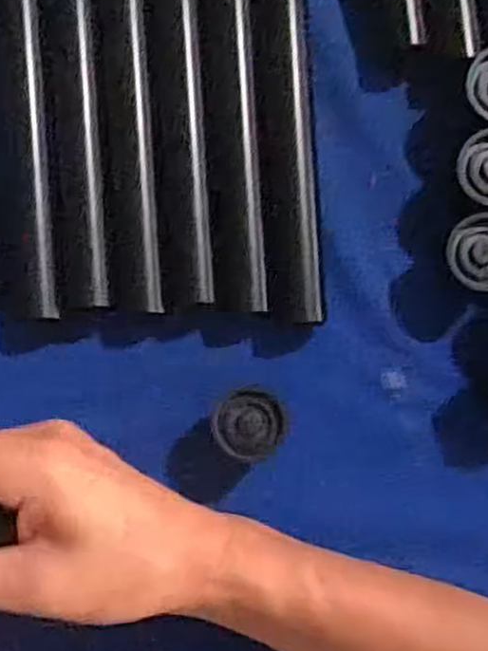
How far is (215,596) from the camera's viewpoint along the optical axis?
0.939 feet

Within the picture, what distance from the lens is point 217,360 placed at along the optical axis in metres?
0.361

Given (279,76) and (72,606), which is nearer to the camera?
(72,606)

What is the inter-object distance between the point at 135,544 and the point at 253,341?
124mm

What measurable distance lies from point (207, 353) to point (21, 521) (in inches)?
5.01

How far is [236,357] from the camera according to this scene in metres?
0.361

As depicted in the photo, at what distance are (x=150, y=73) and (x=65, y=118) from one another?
0.149 feet

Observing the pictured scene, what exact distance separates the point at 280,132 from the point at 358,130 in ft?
0.141

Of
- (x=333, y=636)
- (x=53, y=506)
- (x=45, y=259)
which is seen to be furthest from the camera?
(x=45, y=259)

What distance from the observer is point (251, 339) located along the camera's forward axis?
35.9cm

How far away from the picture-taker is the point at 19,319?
0.360 m

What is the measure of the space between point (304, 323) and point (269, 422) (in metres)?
0.055

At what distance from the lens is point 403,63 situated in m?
0.378

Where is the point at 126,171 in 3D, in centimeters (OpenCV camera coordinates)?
(-5.6, -7.2, 35.9)

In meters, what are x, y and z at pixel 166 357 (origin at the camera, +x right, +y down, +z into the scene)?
(-0.038, 0.016, 0.358)

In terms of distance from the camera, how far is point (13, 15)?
369mm

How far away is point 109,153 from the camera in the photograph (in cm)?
36.0

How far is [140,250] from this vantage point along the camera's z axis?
0.354 meters

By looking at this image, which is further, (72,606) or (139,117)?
(139,117)

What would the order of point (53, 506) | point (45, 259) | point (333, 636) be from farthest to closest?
1. point (45, 259)
2. point (333, 636)
3. point (53, 506)

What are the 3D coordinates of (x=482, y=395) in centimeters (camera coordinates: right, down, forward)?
(11.4, 3.5, 35.3)

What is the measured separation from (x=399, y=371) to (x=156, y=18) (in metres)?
0.207

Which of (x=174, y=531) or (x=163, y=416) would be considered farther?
(x=163, y=416)
